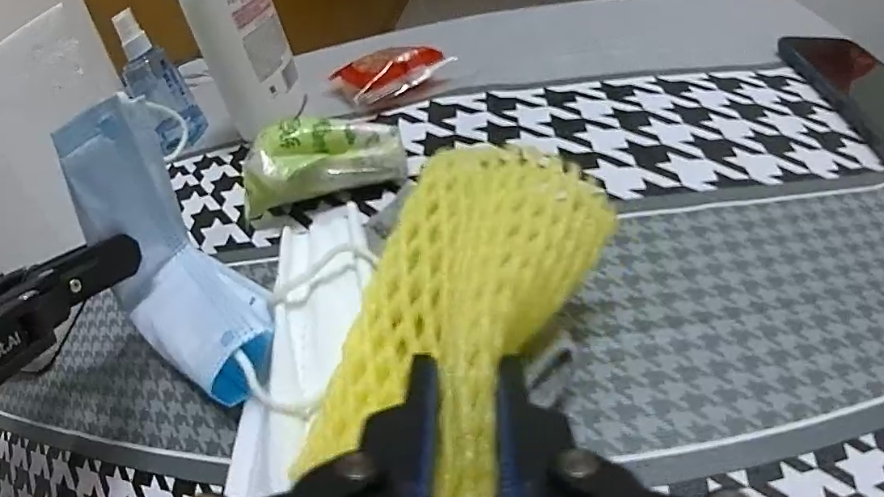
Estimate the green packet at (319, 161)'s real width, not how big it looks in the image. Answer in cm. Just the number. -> 4.1
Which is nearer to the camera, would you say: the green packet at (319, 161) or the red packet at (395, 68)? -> green packet
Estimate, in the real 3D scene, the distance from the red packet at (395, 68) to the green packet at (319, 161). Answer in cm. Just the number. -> 10.8
